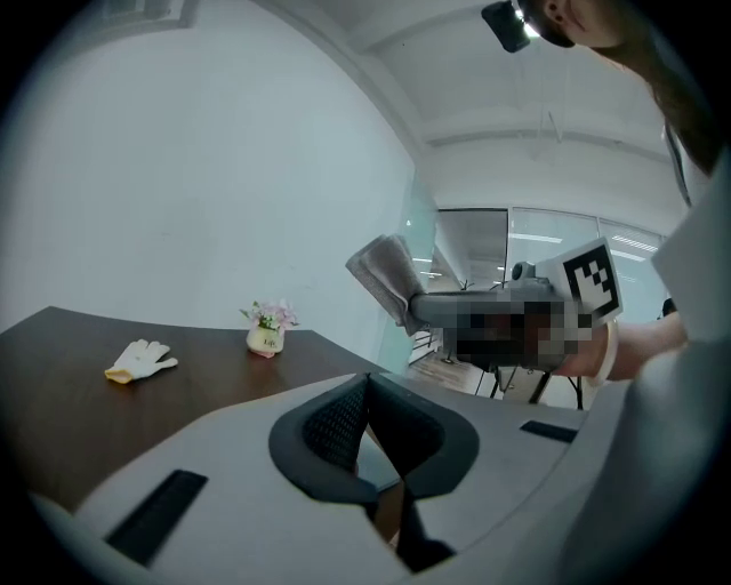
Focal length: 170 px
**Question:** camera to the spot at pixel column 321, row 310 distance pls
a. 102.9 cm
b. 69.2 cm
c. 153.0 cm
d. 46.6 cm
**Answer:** a.

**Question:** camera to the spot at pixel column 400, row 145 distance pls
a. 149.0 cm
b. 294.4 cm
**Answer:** a.

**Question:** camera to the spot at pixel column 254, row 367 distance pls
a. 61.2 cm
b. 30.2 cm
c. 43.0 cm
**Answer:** c.

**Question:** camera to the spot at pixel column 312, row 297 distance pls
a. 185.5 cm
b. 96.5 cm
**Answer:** b.

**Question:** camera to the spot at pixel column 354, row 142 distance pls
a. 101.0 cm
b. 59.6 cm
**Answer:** a.

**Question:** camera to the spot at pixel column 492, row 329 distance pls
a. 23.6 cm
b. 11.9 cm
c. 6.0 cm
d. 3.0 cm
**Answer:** b.

